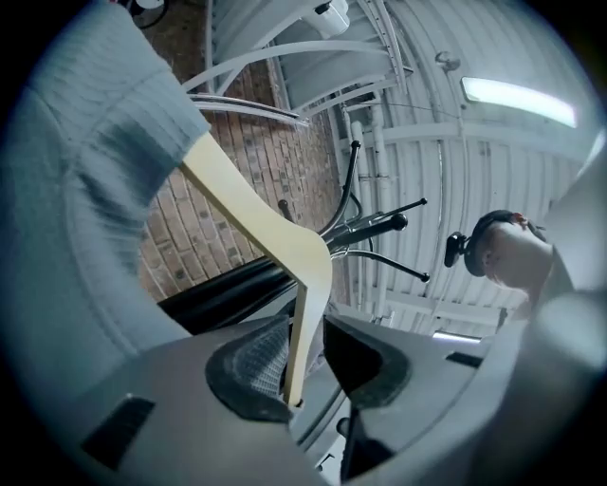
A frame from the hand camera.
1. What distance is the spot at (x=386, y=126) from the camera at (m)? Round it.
roughly 1.1 metres
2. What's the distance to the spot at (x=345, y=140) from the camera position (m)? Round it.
roughly 1.2 metres
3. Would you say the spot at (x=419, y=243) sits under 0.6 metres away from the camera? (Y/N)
N
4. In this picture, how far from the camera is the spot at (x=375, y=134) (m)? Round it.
roughly 0.9 metres
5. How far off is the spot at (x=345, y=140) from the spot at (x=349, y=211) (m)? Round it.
roughly 0.7 metres
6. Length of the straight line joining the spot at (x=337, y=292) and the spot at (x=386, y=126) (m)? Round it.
roughly 1.9 metres
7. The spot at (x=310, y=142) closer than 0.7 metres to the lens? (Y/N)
N
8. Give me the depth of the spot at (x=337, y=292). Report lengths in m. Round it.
roughly 1.5 metres
